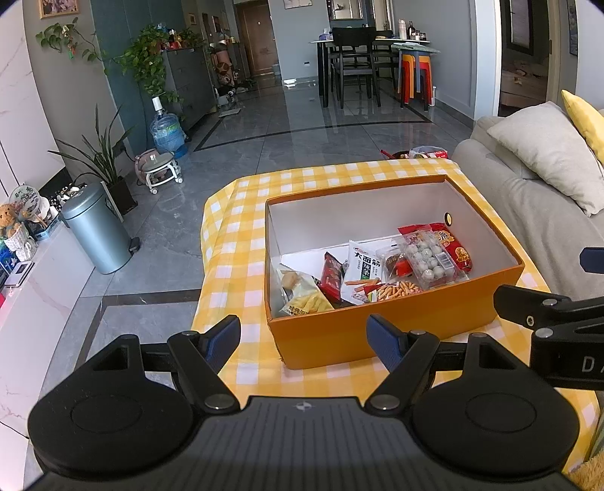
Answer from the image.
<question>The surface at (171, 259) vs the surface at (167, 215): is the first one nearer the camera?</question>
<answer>yes</answer>
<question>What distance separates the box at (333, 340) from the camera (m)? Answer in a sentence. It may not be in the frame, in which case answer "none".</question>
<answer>The box at (333, 340) has a depth from the camera of 0.28 m.</answer>
